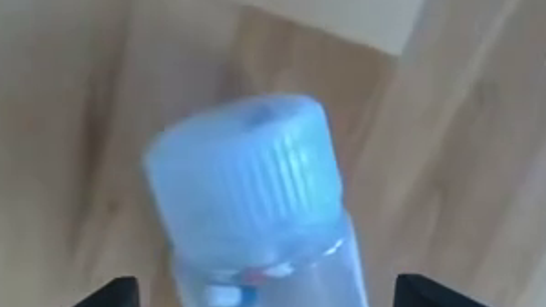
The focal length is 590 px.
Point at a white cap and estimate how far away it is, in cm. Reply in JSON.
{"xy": [241, 163], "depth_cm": 9.9}
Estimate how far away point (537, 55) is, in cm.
11.7
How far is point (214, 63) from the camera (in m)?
0.114
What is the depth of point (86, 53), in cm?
11.2
